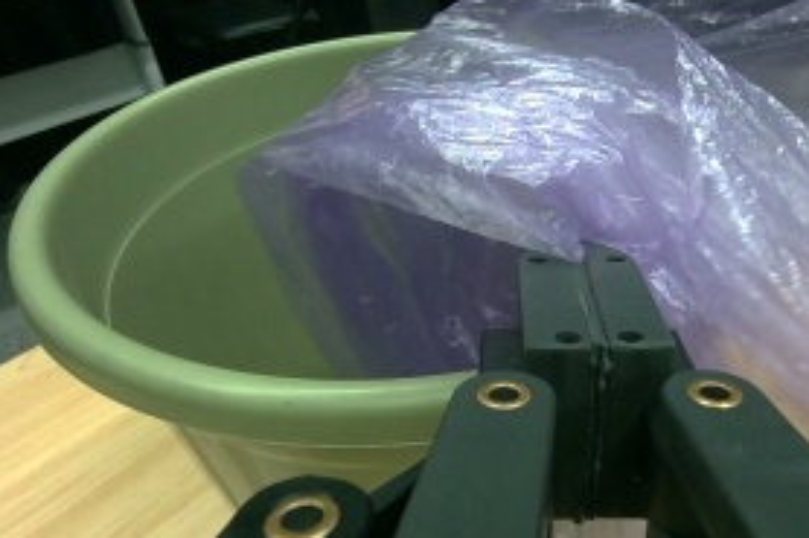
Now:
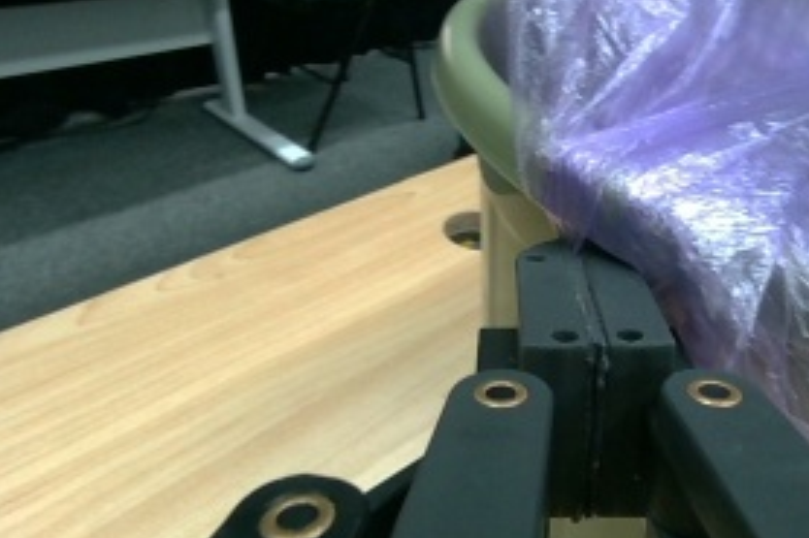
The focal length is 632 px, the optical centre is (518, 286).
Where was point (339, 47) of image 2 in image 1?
hidden
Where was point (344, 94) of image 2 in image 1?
hidden
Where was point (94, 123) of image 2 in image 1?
hidden
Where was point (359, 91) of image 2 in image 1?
hidden
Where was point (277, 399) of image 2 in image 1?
[116, 454]
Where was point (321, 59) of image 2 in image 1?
hidden
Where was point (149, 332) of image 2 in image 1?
[8, 411]
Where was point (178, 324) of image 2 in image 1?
[35, 399]
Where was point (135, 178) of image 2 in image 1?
hidden
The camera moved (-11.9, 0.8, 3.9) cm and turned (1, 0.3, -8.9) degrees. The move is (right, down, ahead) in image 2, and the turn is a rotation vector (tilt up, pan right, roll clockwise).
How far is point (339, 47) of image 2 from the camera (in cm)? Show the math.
In image 1: hidden, so can't triangulate
Estimated depth: about 226.1 cm
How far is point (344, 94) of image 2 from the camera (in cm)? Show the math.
In image 1: hidden, so can't triangulate
Estimated depth: about 219.9 cm
